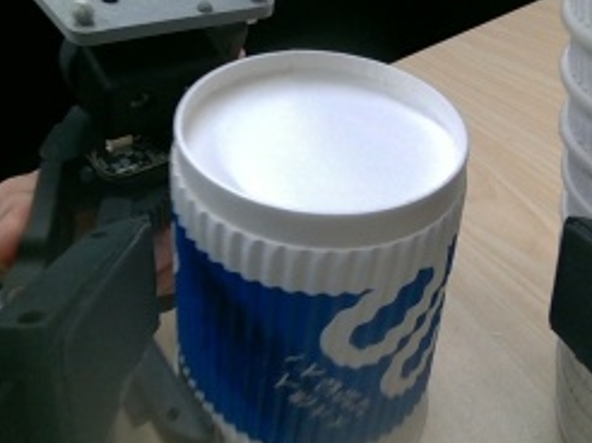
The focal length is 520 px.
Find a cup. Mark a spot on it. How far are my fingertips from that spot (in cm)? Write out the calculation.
Where the fingertips would meet: at (348, 251), depth ≈ 11.2 cm
Cup: at (321, 273), depth ≈ 9.5 cm
Forward = object depth − fingertip depth = 9.5 − 11.2 = -1.7 cm
Right of the fingertips ≈ -0.6 cm
Down from the fingertips ≈ 0.3 cm
Total distance = √(forward² + right² + down²) = √((-1.7)² + (-0.6)² + 0.3²) = 1.8 cm
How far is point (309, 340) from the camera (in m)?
0.103
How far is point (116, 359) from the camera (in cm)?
7.6
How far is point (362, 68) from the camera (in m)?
0.126
